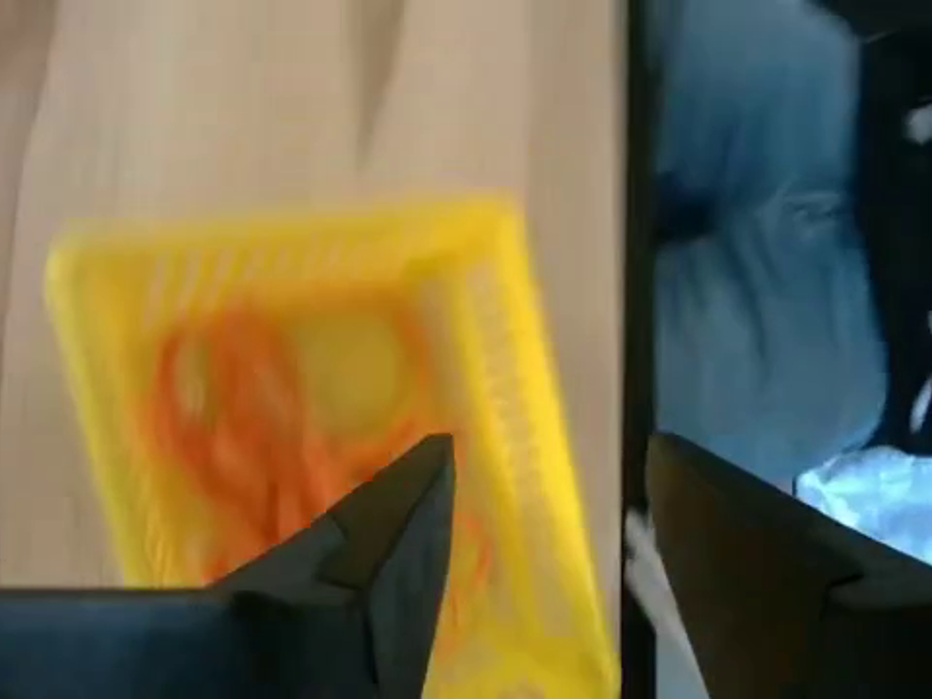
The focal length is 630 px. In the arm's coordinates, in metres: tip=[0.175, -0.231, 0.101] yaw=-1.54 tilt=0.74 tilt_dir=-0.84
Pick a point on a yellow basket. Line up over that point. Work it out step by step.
Yellow basket: pixel (494, 661)
Spot straight below the gripper: (338, 444)
Gap right in the image ≈ 0.051 m
Gap up in the image ≈ -0.073 m
Image right, in the arm's axes = (cos(yaw), sin(yaw)) = (cos(-1.54), sin(-1.54)) = (0.031, -1.000)
Image up, in the arm's axes = (-sin(yaw), cos(yaw)) = (1.000, 0.031)
Move = gap right · image right + gap up · image up = 0.051 · (0.031, -1.000) + (-0.073) · (1.000, 0.031) = (-0.071, -0.053) m
Goal = tip + move = (0.175, -0.231) + (-0.071, -0.053) = (0.104, -0.284) m
Distance to move = √((-0.071)² + (-0.053)²) = 0.089 m
Lined up already (within 0.02 m)? 0.089 ≥ 0.02, so no
